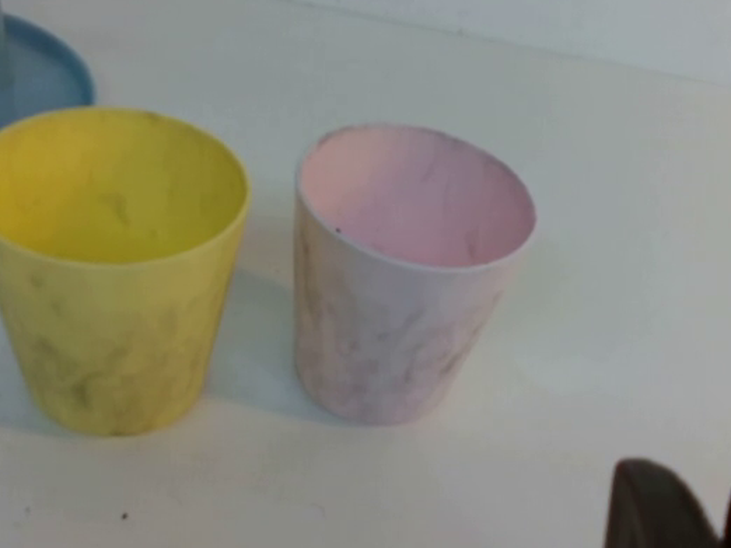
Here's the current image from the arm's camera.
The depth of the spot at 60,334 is 0.235 meters.
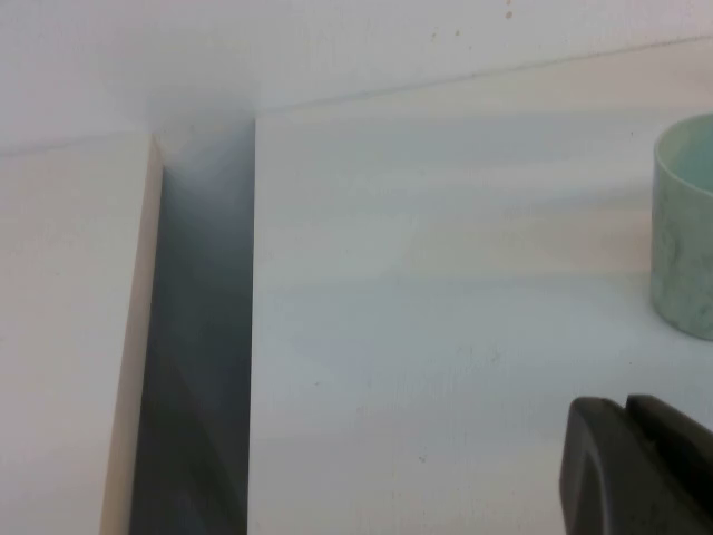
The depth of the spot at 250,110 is 0.556 meters.
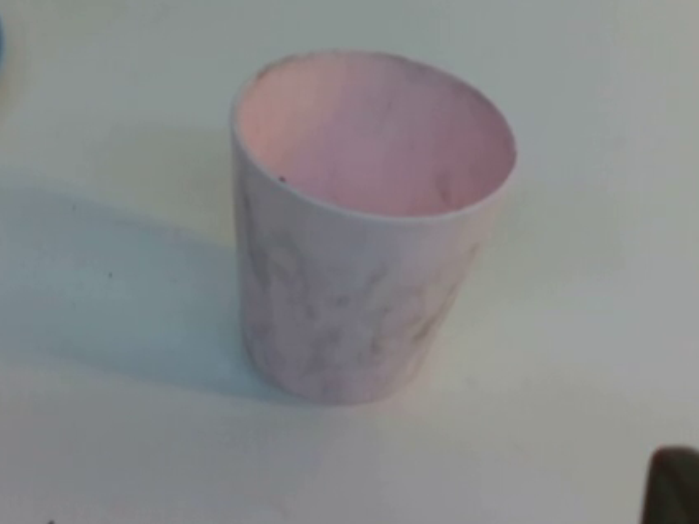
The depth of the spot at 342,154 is 0.312 meters.
